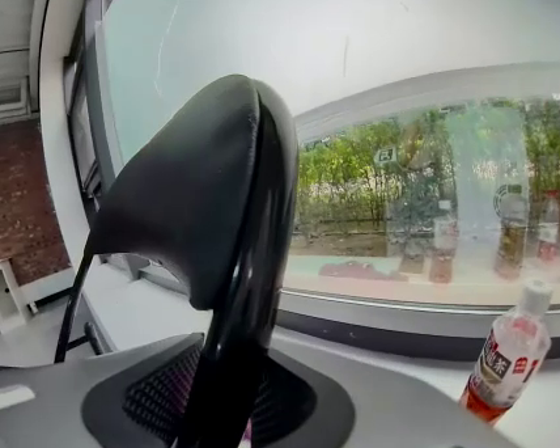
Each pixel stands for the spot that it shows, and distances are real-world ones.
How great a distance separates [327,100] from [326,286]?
387 millimetres

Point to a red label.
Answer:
(501,355)

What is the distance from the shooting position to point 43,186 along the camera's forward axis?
133.9 cm

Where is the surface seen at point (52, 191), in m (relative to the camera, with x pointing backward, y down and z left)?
(-0.933, -0.321, 1.777)

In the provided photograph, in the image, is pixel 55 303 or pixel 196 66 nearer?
pixel 196 66

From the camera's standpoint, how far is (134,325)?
0.441 m

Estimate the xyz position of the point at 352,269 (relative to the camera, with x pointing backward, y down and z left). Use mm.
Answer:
(-453, 99, -167)

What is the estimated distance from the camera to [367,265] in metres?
0.436

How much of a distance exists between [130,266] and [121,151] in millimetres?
608

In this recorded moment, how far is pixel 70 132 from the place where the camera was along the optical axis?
1042 millimetres

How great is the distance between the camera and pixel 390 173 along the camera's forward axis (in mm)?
356

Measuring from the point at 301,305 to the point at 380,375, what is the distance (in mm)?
199

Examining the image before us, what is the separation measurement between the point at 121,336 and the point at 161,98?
30.33 inches

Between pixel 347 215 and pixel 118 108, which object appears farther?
pixel 118 108

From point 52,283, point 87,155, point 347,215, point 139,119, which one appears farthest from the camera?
point 52,283

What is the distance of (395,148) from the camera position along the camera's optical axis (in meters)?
0.331

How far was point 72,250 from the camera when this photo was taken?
3.449 feet

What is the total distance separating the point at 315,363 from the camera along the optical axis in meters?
0.314
